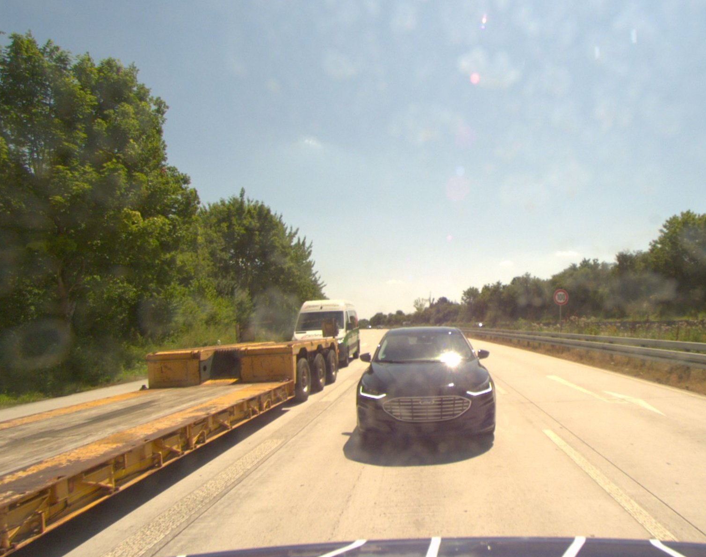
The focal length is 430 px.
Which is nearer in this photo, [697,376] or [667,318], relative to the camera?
[697,376]

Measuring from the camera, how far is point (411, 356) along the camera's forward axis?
26.5 feet

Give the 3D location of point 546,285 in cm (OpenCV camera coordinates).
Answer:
(2946, 98, 6028)

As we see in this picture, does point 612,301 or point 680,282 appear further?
point 612,301

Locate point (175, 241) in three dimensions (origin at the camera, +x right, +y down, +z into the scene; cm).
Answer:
(-651, -128, 1829)

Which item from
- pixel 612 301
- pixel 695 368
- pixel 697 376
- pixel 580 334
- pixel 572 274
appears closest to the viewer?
pixel 695 368

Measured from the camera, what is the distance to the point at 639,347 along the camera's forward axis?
10.3m

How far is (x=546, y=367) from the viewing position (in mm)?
13111

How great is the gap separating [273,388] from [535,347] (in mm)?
16864

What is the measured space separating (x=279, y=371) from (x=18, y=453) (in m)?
3.88

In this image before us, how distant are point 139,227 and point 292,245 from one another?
102ft

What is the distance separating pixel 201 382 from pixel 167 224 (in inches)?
453

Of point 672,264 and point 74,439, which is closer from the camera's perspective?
point 74,439

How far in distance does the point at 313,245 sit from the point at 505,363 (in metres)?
32.6

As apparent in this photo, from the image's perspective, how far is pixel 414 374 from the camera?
5.76 meters

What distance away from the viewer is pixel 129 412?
6.86 metres

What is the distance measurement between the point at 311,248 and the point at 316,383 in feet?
120

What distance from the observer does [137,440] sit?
16.0ft

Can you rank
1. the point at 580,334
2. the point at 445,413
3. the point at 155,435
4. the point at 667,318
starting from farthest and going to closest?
the point at 667,318 > the point at 580,334 > the point at 155,435 > the point at 445,413

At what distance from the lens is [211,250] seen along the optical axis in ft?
114

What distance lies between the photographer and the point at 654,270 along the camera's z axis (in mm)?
36091

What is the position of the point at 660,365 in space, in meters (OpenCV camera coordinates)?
(7.54, 2.09, 9.04)

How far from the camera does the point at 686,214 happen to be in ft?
106
